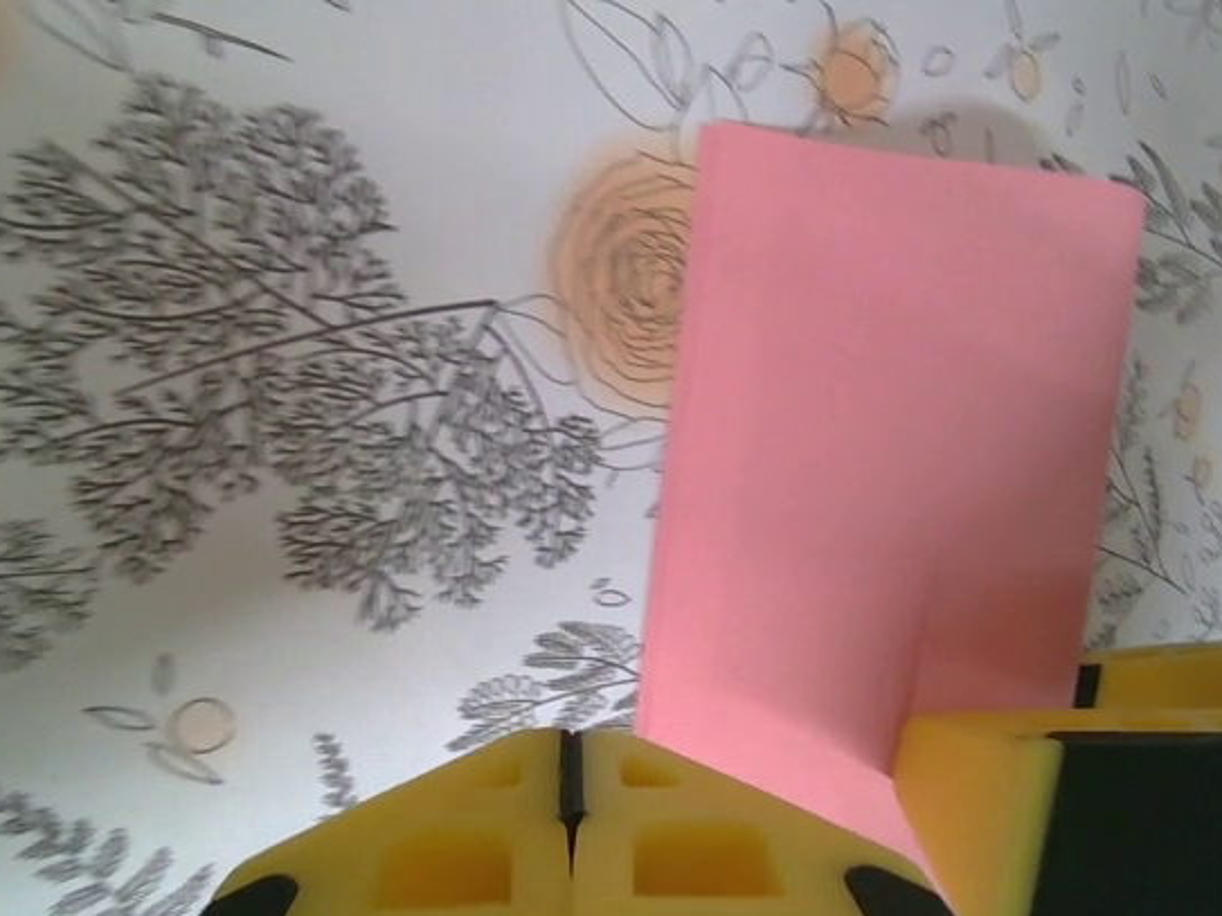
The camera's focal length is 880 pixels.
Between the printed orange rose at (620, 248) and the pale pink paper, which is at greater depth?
The pale pink paper.

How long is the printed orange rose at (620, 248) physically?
3.5 cm.

